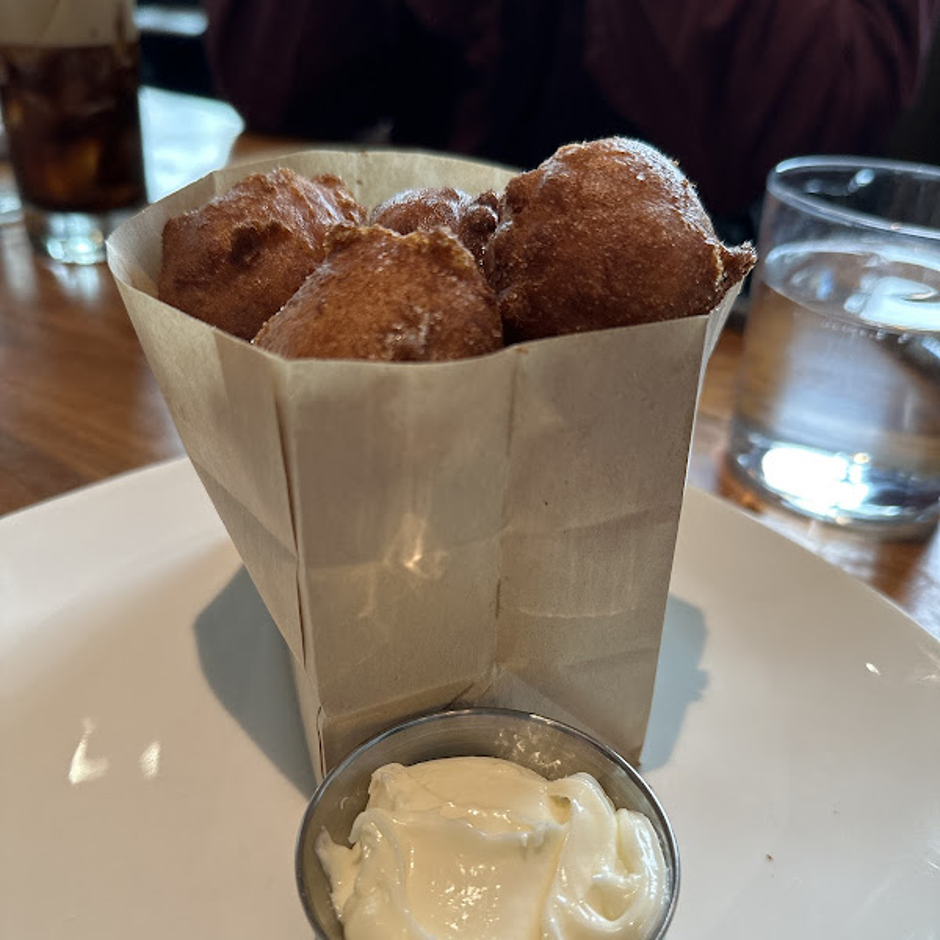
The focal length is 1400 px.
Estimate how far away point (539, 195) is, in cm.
27.4
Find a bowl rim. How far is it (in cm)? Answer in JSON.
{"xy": [498, 713], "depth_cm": 28.0}
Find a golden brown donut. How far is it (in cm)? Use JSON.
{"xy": [607, 245], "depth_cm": 26.8}
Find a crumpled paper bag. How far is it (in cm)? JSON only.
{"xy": [437, 494], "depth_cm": 25.3}
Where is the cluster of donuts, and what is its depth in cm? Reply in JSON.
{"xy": [450, 260], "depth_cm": 26.4}
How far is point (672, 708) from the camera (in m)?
0.31
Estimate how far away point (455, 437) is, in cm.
24.8
